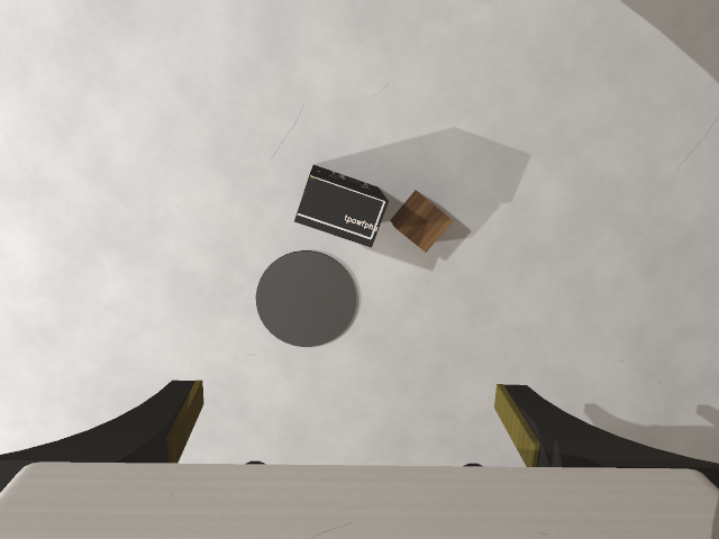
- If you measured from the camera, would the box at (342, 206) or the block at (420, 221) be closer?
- The box
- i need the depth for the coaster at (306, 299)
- 52.2 centimeters
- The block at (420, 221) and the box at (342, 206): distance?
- 9.2 centimeters
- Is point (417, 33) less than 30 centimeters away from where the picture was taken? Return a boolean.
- False
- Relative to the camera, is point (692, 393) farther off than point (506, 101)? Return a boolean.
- True
